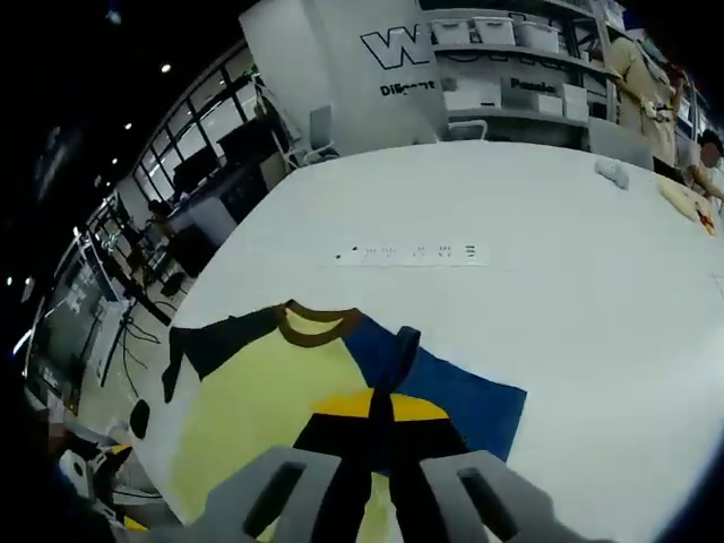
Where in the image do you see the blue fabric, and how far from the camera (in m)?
(396, 351), 0.269 m

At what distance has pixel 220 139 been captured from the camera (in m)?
2.487

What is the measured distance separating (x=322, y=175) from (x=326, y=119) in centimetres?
129.3

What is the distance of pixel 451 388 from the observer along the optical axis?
8.74 inches

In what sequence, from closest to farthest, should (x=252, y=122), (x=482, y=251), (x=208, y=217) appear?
(x=482, y=251), (x=208, y=217), (x=252, y=122)

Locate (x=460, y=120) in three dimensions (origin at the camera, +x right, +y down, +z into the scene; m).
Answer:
(0.627, -1.195, 1.373)

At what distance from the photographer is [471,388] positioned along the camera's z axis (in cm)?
21.5

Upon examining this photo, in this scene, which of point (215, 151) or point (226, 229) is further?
point (215, 151)

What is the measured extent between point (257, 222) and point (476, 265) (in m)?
0.640

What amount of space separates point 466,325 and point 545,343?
105 millimetres

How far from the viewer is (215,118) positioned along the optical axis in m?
2.411

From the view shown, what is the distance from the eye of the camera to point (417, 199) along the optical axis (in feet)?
1.604

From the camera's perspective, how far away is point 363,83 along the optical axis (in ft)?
5.672

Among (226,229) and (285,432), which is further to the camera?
(226,229)

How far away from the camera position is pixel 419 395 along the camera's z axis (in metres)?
0.228

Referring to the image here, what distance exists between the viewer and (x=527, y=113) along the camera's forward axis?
3.858 ft

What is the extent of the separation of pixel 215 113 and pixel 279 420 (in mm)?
4227

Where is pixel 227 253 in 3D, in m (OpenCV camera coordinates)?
(-0.424, -0.083, 0.587)
